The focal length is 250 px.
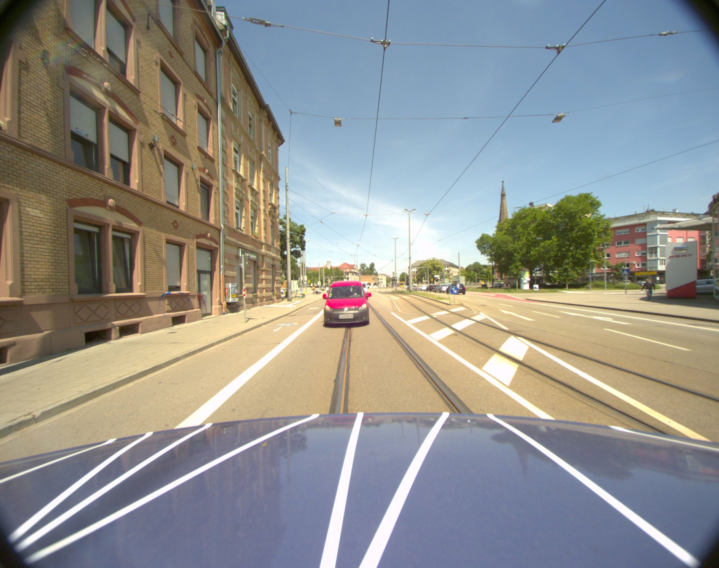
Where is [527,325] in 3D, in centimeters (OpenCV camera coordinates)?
(615, 141, 931)

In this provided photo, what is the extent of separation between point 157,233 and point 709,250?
33950mm

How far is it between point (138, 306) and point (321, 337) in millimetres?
5942

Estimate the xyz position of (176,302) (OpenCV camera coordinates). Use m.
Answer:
(-7.21, 0.62, 9.86)

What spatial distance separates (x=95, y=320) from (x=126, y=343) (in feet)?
3.69

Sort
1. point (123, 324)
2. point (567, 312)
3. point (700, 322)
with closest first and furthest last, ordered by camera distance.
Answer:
1. point (123, 324)
2. point (700, 322)
3. point (567, 312)

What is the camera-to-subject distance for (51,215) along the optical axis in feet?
19.2

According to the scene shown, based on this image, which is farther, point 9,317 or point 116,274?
point 116,274

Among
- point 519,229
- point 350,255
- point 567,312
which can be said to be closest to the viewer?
point 567,312

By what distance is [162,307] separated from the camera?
361 inches

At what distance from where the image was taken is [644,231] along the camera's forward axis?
60185 mm

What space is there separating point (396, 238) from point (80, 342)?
208 feet

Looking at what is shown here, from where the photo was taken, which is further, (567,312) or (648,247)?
(648,247)

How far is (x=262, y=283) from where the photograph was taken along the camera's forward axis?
19176 millimetres

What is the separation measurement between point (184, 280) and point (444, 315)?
11769 mm

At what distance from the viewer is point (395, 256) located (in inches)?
2589

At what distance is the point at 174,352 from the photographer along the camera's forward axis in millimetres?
6547

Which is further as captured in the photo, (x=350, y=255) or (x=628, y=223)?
(x=628, y=223)

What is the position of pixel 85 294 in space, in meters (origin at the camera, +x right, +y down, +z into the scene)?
(-7.48, 0.21, 6.86)

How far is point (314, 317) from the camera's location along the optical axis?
13977 millimetres

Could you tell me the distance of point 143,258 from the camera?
8.39 metres

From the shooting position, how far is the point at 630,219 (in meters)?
61.9

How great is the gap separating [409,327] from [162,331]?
8.92m
